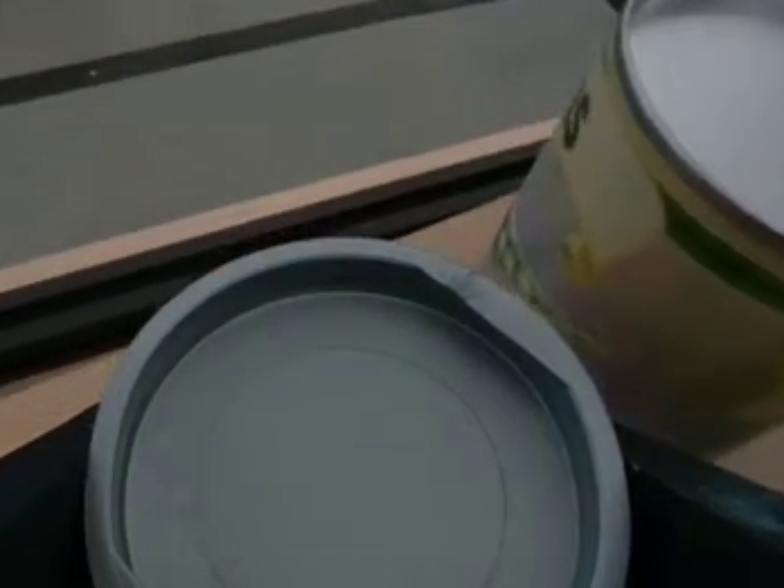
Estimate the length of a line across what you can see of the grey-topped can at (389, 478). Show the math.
True size ≈ 6.2 cm
Endpoints: (88, 478), (625, 478)
Apparent size = 625 − 88 = 537 px
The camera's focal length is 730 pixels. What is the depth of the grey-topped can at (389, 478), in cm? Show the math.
Depth = focal length × true size ÷ apparent size = 730 × 6.2 ÷ 537 = 8.4 cm
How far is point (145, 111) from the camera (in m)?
1.44
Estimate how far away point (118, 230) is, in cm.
128.2
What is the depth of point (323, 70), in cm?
155.3
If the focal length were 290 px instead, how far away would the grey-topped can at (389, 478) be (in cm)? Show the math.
Depth = focal length × true size ÷ apparent size = 290 × 6.2 ÷ 537 = 3.3 cm
